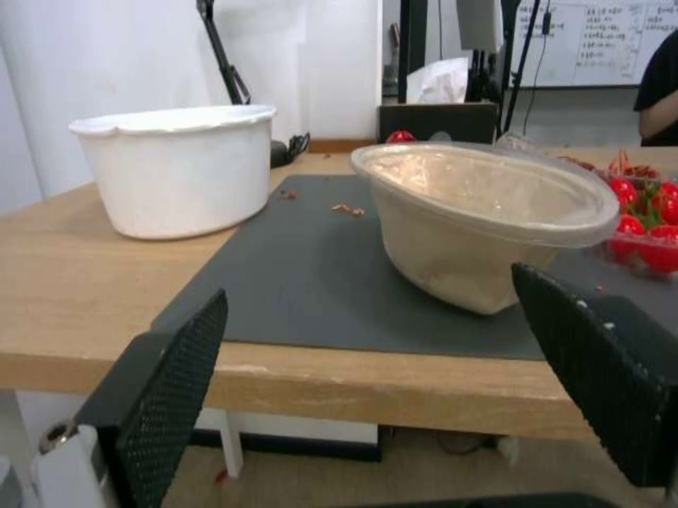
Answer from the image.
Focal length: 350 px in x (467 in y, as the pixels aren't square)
**Question:** How far is the spot at (309, 123) from where the picture was taken, in m? Leave out the unit.
**Answer:** 0.774

**Question:** How far is the spot at (212, 427) from where the picture was taken, in m? Leave out the unit.
**Answer:** 1.199

**Question:** How far is the spot at (176, 227) from where the picture was taken, in m? Leave out the unit.
**Answer:** 0.371

